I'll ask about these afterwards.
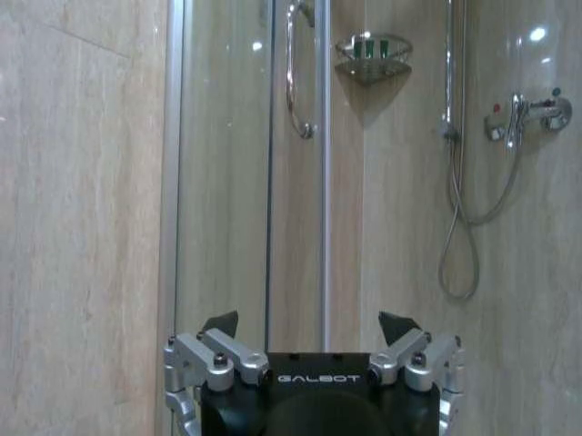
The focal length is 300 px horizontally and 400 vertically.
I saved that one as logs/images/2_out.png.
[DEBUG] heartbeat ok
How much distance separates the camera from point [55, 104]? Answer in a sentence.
The depth of point [55, 104] is 59.9 cm.
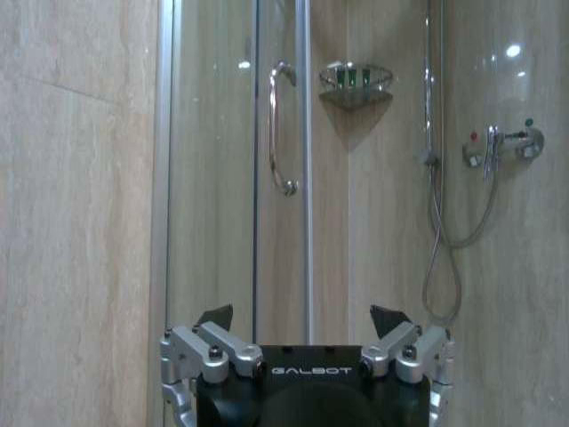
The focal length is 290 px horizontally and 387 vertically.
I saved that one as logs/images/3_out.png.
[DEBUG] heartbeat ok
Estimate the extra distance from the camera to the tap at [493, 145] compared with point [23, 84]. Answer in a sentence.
Behind point [23, 84], at a greater camera distance, sits the tap at [493, 145], by 28.6 cm.
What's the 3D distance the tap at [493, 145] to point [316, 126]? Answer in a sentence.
The distance from the tap at [493, 145] to point [316, 126] is 59.6 cm.
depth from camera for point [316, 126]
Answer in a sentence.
The camera's distance to point [316, 126] comes out to 116.4 cm.
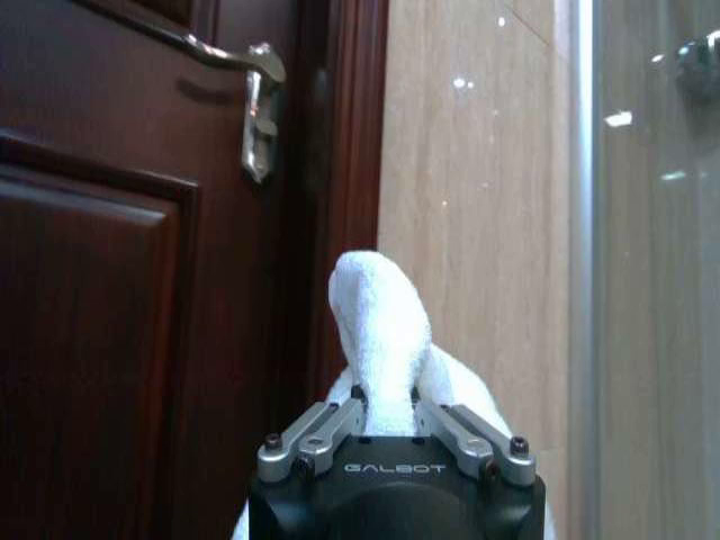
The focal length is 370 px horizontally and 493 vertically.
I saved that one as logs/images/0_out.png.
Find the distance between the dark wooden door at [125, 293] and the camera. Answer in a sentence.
By my estimate, the dark wooden door at [125, 293] is 41.6 cm from the camera.
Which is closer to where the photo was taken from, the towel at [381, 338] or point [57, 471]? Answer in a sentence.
Of the towel at [381, 338] and point [57, 471], nearest the camera position is the towel at [381, 338].
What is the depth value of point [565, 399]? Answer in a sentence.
The distance between the lens and point [565, 399] is 71.9 cm.
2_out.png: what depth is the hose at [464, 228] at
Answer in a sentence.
The distance between the lens and the hose at [464, 228] is 101.6 cm.
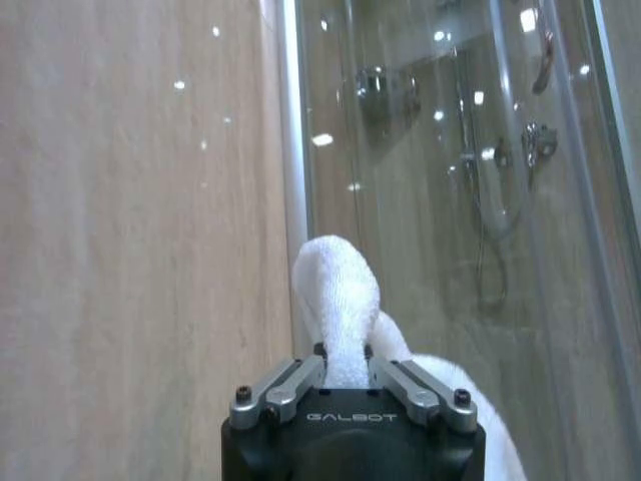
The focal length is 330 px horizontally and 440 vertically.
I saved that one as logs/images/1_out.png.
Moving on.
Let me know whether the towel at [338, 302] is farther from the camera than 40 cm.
no
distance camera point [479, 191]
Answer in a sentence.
The image puts point [479, 191] at a depth of 52.8 cm.
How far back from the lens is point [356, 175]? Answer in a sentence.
Point [356, 175] sits 60.0 cm from the camera.
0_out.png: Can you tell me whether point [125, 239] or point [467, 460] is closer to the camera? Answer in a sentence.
Of point [125, 239] and point [467, 460], the one in front from the camera's view is point [467, 460].
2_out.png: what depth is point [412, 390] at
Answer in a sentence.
The scene depth at point [412, 390] is 13.4 cm.
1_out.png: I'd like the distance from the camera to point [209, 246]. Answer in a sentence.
By my estimate, point [209, 246] is 40.8 cm from the camera.
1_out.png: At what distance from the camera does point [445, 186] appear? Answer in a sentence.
Seen from the camera, point [445, 186] lies at a depth of 55.0 cm.
